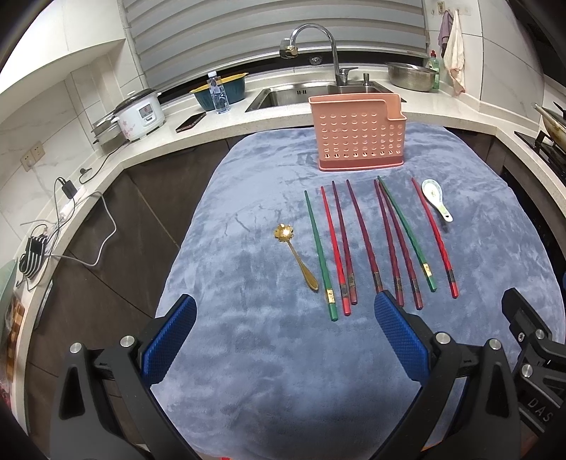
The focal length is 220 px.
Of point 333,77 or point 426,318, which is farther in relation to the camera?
point 333,77

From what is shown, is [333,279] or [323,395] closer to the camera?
[323,395]

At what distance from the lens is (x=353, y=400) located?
0.160 meters

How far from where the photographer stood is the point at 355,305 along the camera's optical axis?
232mm

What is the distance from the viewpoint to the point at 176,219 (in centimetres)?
97.0

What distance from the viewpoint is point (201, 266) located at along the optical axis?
311mm

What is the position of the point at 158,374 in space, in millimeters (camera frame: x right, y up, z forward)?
(-49, -57, 62)

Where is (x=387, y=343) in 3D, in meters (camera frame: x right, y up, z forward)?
(0.113, -0.123, 0.193)

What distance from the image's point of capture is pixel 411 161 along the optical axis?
39.4 cm

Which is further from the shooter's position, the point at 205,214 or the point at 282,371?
the point at 205,214

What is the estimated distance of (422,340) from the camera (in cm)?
6.4

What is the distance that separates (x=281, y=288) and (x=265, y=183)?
0.240m

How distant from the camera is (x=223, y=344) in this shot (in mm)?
225

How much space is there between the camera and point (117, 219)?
2.319 ft

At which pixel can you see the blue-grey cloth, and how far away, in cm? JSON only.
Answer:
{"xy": [247, 354], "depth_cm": 21.4}

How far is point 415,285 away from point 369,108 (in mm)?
296

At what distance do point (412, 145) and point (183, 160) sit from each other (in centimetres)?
74.2

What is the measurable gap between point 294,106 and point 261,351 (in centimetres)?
68.1
